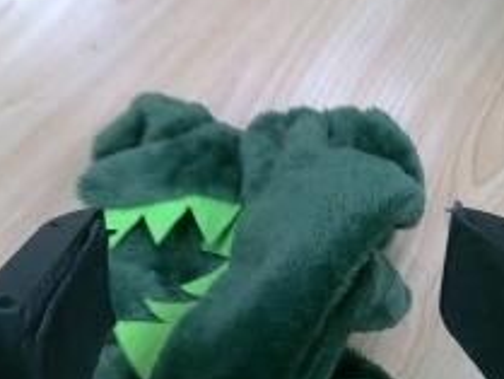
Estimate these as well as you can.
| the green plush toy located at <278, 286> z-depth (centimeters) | 11 |
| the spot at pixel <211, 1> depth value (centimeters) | 31 |
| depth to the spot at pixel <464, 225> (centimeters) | 10 |
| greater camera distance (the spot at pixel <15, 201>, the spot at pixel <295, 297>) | spot at pixel <15, 201> |
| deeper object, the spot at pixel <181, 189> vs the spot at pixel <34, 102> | spot at pixel <34, 102> |
